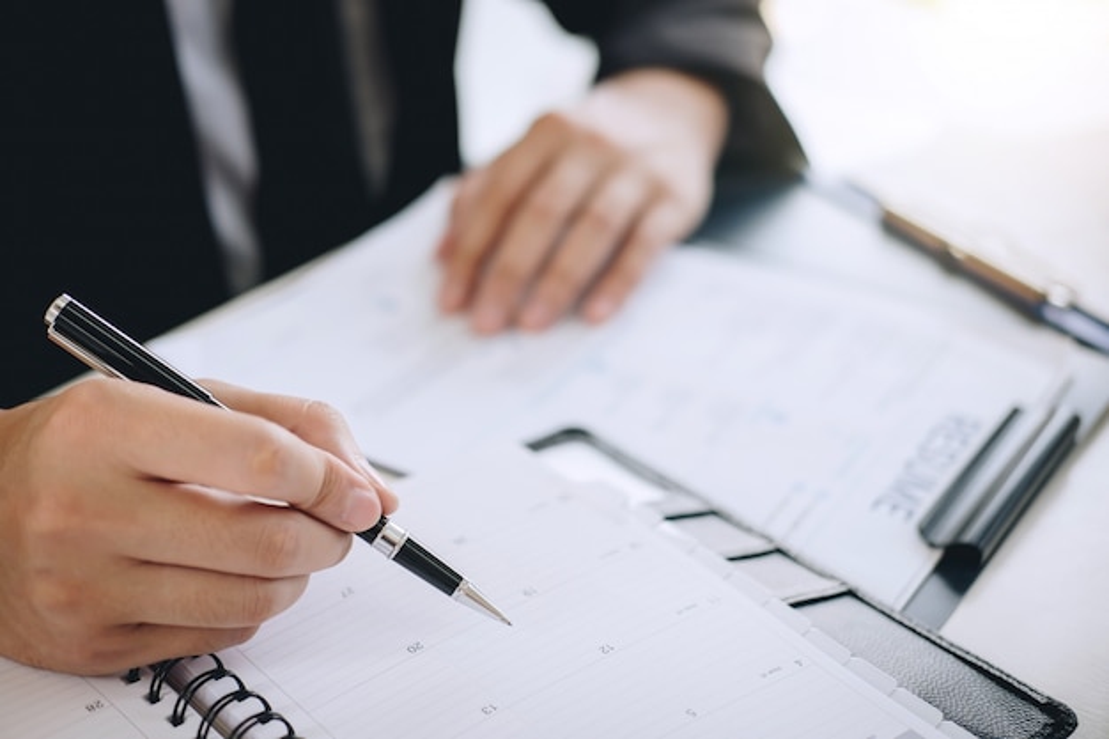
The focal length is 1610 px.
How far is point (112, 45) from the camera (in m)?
0.54
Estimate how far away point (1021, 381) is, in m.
0.49
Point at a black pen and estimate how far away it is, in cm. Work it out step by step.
Pixel: (165, 376)
Edges: (48, 309), (509, 624)
Size in pixels = sqrt((509 - 48)**2 + (624 - 309)**2) = 558 px
Physical size ~ 13.0 cm
Distance = focal length * physical size / size in pixels = 1610 * 13.0 / 558 = 37.5 cm
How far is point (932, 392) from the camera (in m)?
0.48
